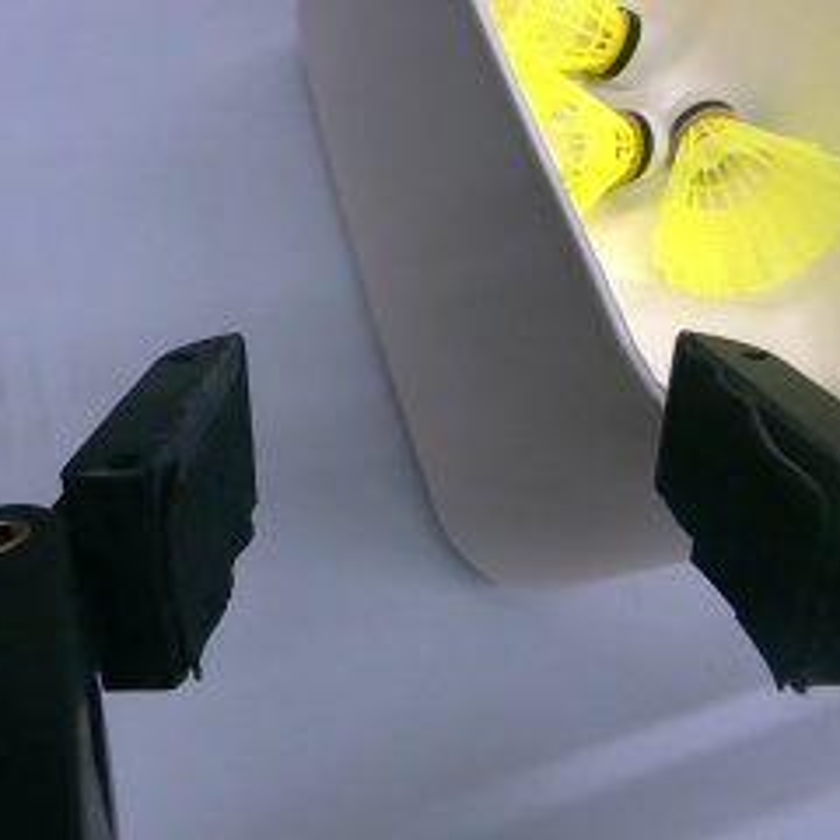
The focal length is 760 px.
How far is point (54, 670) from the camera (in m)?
0.058
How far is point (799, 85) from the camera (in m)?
0.282
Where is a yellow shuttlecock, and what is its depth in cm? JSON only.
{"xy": [754, 208], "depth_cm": 27.2}
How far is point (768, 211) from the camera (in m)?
0.272
